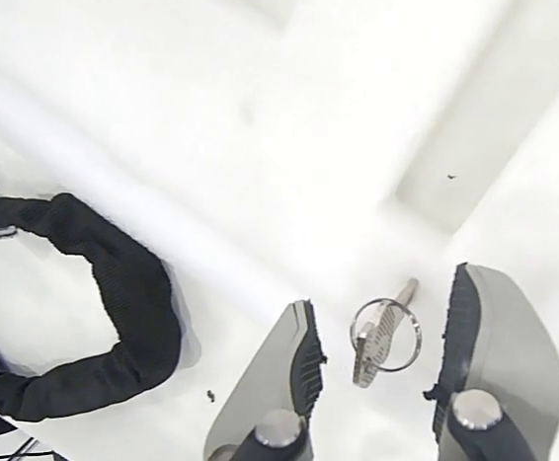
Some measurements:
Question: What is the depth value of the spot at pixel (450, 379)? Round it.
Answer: 0.09 metres

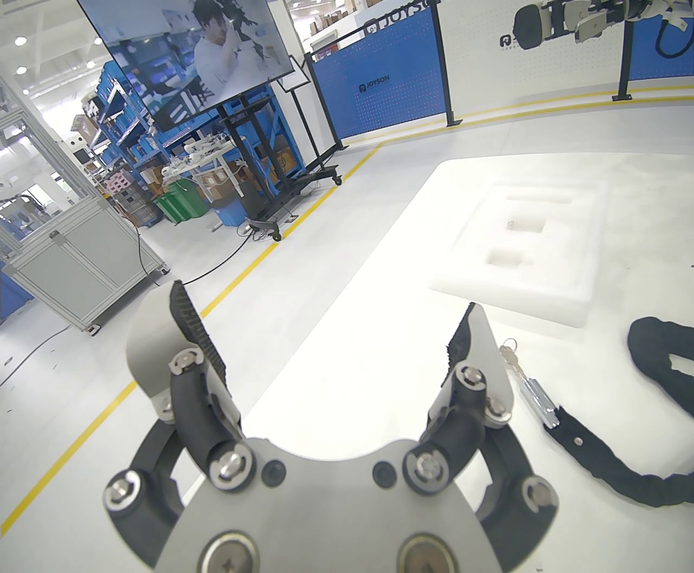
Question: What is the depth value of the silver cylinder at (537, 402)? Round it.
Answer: 0.25 metres

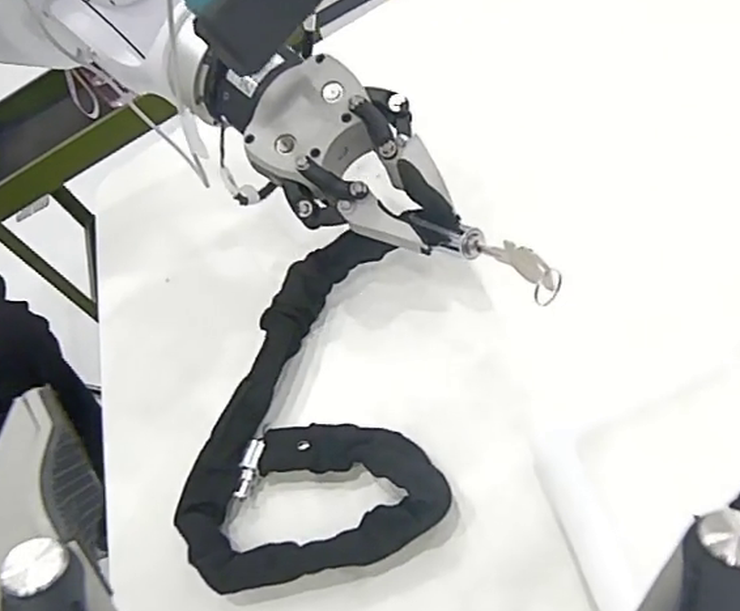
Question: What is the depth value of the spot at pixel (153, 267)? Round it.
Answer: 0.53 metres

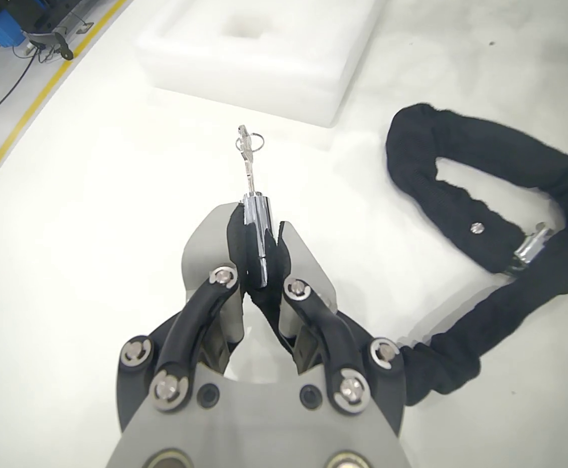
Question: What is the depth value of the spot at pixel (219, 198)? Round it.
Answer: 0.19 metres

